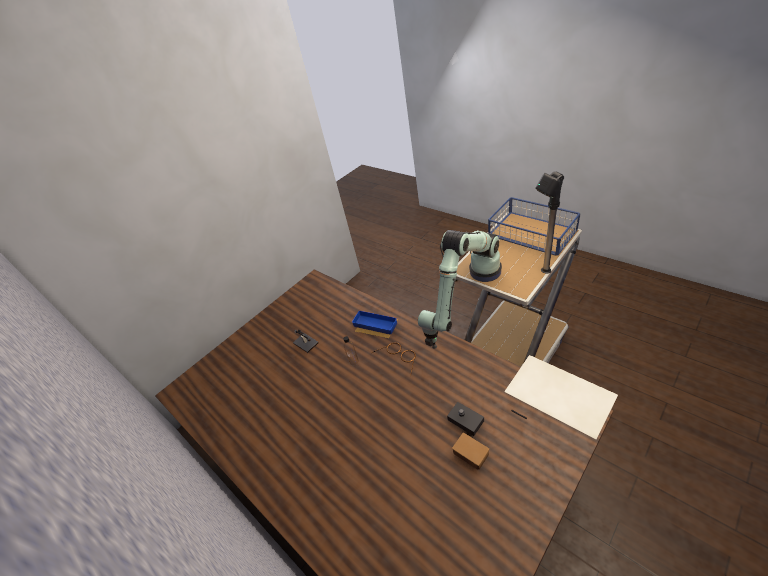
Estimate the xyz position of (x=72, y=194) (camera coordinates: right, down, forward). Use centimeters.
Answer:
(-156.1, -46.8, 206.0)

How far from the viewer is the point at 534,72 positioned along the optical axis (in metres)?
3.045

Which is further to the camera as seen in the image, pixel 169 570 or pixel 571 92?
pixel 571 92

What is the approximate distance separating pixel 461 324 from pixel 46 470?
10.233 feet

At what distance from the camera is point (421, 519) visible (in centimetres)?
161.6

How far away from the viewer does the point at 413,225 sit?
4.444m

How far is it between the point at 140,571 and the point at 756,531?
279.7 cm

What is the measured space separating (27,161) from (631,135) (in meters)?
3.549

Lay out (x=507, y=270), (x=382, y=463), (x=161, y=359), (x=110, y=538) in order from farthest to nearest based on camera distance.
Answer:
(x=161, y=359), (x=507, y=270), (x=382, y=463), (x=110, y=538)

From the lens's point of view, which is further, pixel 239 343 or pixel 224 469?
pixel 239 343

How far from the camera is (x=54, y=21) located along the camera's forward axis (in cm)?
180.1

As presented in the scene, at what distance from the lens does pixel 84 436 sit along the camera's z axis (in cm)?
48.8

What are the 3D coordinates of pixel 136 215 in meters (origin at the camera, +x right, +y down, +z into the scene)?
(-1.395, -0.409, 2.318)

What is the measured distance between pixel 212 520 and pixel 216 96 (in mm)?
2347

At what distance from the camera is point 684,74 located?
2.495m

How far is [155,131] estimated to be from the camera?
88.46 inches

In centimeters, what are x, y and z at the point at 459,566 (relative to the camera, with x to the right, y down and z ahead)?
(27.2, 100.3, 148.1)

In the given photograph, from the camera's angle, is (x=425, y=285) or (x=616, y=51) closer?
(x=616, y=51)

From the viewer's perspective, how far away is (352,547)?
1.584 metres

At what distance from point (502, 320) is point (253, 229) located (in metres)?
1.937

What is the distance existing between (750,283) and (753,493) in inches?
61.49

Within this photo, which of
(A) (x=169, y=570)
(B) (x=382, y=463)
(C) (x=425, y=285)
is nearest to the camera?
(A) (x=169, y=570)

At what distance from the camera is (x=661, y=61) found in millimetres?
2529
